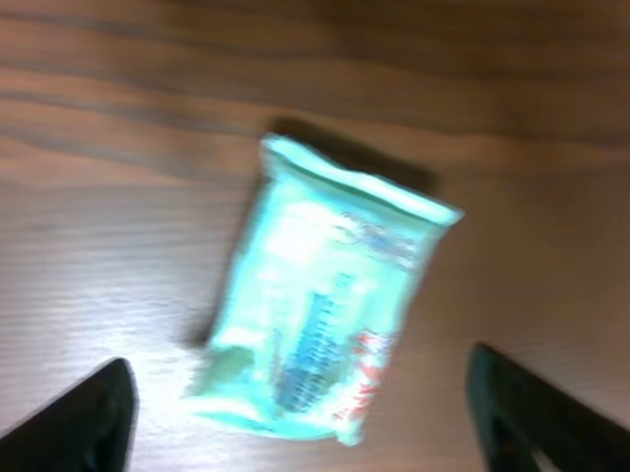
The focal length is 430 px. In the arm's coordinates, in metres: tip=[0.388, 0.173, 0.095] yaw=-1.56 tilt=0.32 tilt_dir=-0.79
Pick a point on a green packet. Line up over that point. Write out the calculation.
Green packet: at (344, 231)
Where the gripper would land: (238, 262)
Error right in the picture ~ 0.039 m
Error up in the picture ~ 0.019 m
Picture right, in the arm's axes = (cos(yaw), sin(yaw)) = (cos(-1.56), sin(-1.56)) = (0.011, -1.000)
Picture up, in the arm's axes = (-sin(yaw), cos(yaw)) = (1.000, 0.011)
Move = error right * picture right + error up * picture up = 0.039 * (0.011, -1.000) + 0.019 * (1.000, 0.011) = (0.019, -0.039) m
Goal = tip + move = (0.388, 0.173) + (0.019, -0.039) = (0.407, 0.134) m
Length of the move = sqrt(0.019**2 + (-0.039)**2) = 0.043 m
Lined up before the move (within 0.02 m)? 0.043 >= 0.02, so no
